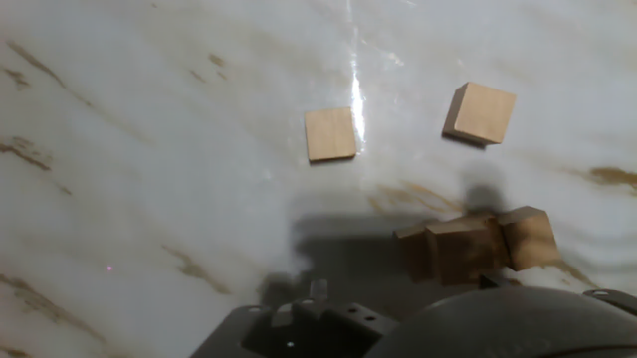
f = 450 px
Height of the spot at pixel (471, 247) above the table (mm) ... 53
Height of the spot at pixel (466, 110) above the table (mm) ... 30
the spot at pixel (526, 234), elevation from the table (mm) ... 31
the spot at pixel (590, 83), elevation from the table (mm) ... 0
